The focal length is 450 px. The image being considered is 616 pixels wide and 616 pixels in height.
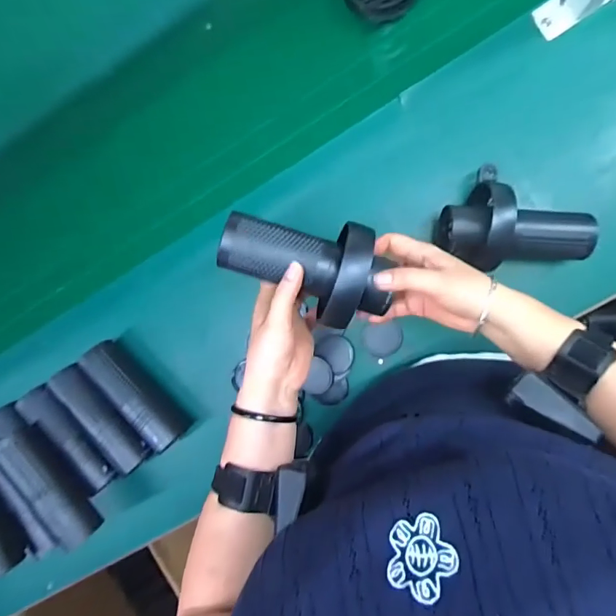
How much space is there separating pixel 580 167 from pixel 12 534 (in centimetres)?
88.1

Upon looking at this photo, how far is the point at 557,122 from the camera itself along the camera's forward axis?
0.565 metres

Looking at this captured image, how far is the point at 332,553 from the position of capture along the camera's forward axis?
9.35 inches

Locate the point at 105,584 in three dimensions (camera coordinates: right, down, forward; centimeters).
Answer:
(-64.6, 88.3, 145.0)

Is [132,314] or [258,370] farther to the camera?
[132,314]

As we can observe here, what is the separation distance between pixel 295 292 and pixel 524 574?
25.6 cm

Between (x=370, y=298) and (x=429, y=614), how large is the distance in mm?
258

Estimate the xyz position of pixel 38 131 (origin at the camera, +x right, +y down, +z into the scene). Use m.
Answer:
(-0.507, -0.333, 0.856)

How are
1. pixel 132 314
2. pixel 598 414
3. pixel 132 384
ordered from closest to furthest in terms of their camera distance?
1. pixel 598 414
2. pixel 132 384
3. pixel 132 314

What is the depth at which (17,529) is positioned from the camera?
61.7 centimetres

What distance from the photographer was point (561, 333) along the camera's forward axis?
37.2 centimetres

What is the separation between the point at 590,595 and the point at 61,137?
1.031m

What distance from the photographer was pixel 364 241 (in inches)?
15.47

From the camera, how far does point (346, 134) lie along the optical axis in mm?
599

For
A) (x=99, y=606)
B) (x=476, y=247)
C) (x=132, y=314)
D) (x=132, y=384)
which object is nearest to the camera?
(x=476, y=247)

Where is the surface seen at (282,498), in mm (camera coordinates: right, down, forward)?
(-21, 157, 373)

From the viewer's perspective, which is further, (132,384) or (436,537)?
(132,384)

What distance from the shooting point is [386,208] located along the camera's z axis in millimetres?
635

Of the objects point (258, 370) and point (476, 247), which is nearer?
point (258, 370)

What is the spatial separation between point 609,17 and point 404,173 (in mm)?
283

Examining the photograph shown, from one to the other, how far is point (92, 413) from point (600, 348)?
575mm

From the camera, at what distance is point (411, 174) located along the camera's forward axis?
2.026 feet

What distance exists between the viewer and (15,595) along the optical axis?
2.104 feet
